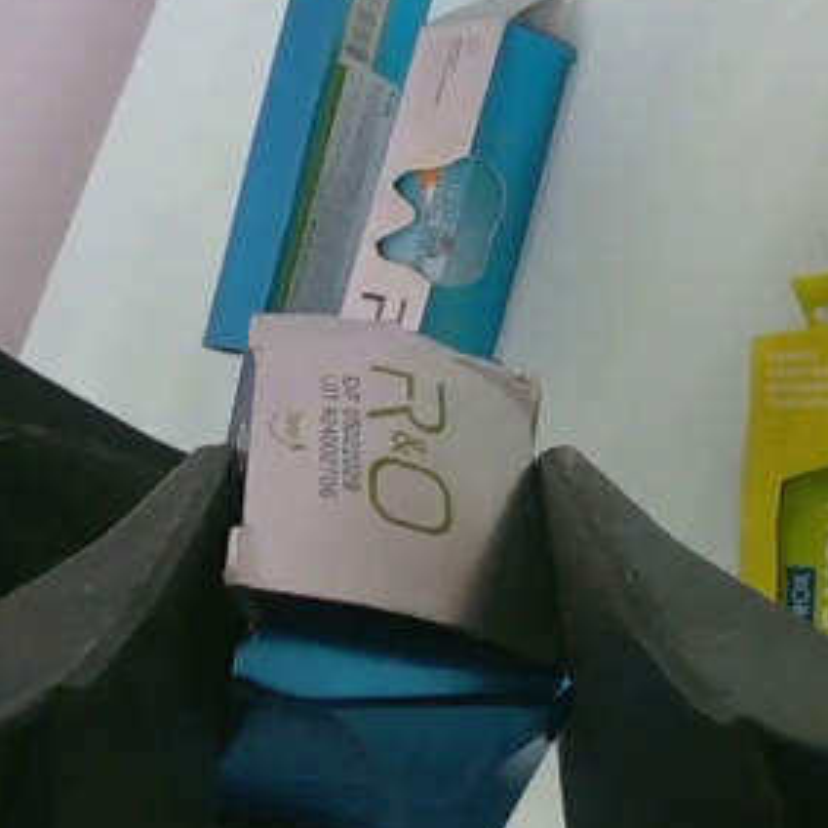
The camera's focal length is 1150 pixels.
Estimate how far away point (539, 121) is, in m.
0.437
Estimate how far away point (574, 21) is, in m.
0.451
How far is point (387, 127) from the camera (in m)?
0.506
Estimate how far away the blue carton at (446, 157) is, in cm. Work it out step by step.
Actual span ≈ 6.1 cm
Endpoints: (389, 141), (538, 183)
Apparent span = √((538 - 389)² + (183 - 141)²) = 155 px
Distance = focal length · actual span / apparent span = 1150 · 6.1 / 155 = 45.3 cm
